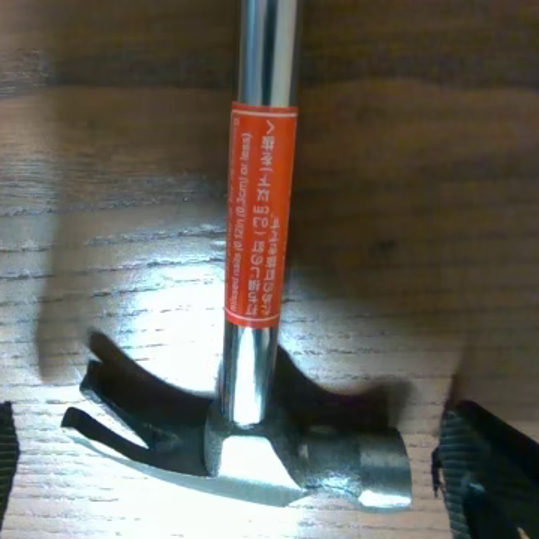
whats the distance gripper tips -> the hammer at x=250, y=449 about 0.010 meters
